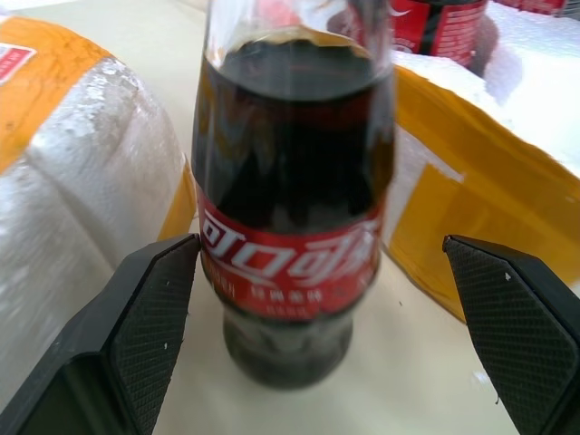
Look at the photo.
- the spot at pixel (x=14, y=67) depth: 125 mm
- nearest to cam (the spot at pixel (x=137, y=163)|the upright cola bottle seen at (x=295, y=227)): the upright cola bottle seen at (x=295, y=227)
- 3D distance between the upright cola bottle seen at (x=295, y=227) and the spot at pixel (x=14, y=67): 122 mm
- Euclidean the spot at pixel (x=86, y=309)–the spot at pixel (x=137, y=163): 88 mm
- depth reading for the spot at pixel (x=258, y=370): 147 mm
- farther item, the spot at pixel (x=435, y=299) vs the spot at pixel (x=86, y=309): the spot at pixel (x=435, y=299)
- Distance (the spot at pixel (x=116, y=337), the spot at pixel (x=435, y=87)): 123 mm
- depth of the spot at pixel (x=435, y=87): 125 mm
